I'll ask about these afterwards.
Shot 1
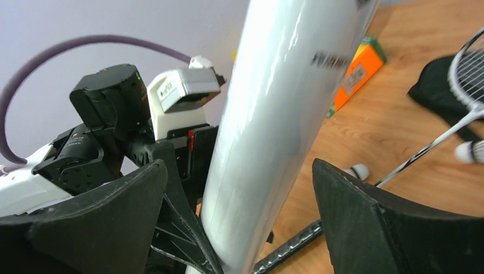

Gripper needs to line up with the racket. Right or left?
right

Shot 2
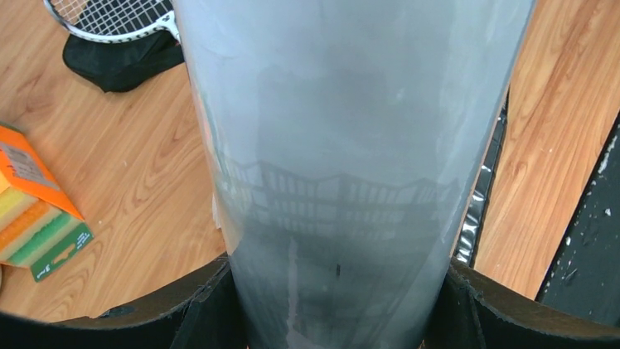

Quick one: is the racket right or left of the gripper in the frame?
left

